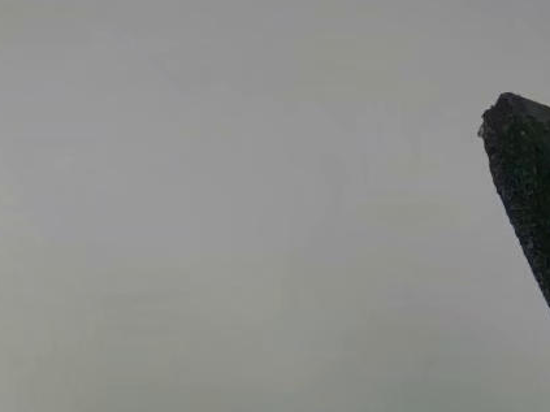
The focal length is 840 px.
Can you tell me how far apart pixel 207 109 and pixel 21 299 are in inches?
4.69

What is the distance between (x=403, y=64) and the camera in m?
0.383

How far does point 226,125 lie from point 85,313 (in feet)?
0.354

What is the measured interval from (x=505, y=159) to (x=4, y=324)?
17.6 centimetres

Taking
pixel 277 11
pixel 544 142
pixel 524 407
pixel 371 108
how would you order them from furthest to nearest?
pixel 277 11, pixel 371 108, pixel 524 407, pixel 544 142

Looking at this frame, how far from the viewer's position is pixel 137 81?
0.347m

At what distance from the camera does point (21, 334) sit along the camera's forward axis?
251 millimetres

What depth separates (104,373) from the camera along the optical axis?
0.247 meters

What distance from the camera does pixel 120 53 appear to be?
359 millimetres

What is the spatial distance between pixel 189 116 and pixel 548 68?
165 mm

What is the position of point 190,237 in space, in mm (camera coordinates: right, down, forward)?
(-30, 11, 291)

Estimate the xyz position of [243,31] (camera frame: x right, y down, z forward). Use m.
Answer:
(-0.015, -0.080, 0.386)

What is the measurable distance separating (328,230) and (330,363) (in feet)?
0.181

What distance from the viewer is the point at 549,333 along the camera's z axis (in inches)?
11.31

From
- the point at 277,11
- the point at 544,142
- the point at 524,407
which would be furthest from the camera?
the point at 277,11

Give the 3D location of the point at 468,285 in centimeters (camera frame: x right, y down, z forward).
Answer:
(6.1, 2.5, 29.6)

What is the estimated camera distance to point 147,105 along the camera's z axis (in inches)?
13.27

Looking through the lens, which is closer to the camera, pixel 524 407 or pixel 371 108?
pixel 524 407

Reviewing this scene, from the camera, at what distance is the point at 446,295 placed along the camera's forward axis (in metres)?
0.291

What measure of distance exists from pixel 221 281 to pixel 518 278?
0.324 feet

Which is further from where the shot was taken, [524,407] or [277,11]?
[277,11]

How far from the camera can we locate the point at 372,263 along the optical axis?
296mm
